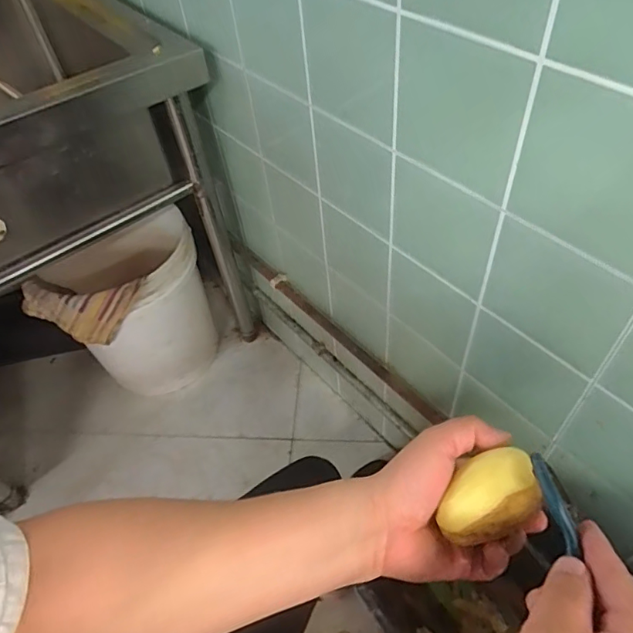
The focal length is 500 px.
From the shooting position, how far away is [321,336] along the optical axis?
1.113m

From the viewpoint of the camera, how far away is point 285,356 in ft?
4.355

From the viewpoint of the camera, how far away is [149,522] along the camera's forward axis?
0.328 metres

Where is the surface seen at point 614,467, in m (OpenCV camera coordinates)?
(0.361, 0.182, 0.603)

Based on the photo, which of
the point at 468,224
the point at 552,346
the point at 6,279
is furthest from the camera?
the point at 6,279

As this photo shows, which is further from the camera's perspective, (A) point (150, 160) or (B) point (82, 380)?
(B) point (82, 380)

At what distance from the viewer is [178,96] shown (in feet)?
2.483

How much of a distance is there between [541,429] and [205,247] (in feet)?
2.887

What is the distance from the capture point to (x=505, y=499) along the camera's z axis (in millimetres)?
335

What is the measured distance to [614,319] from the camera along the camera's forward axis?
516mm

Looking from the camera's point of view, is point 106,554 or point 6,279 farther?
point 6,279

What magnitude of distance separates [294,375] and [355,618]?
54.6 centimetres

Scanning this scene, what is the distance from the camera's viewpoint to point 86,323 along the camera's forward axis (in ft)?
3.300

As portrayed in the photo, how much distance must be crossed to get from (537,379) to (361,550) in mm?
398

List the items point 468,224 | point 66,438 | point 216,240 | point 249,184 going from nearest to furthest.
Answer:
point 468,224 → point 249,184 → point 216,240 → point 66,438

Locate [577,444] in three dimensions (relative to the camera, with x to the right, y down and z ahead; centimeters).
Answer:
(32.8, 16.0, 62.7)

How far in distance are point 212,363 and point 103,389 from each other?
28.8 cm

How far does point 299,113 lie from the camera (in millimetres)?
865

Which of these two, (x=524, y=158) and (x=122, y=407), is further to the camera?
(x=122, y=407)

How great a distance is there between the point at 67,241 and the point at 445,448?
722 millimetres

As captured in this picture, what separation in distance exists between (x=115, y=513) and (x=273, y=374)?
967mm

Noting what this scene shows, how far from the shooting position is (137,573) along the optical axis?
12.06 inches

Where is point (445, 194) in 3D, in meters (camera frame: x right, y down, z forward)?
(0.182, -0.171, 0.692)
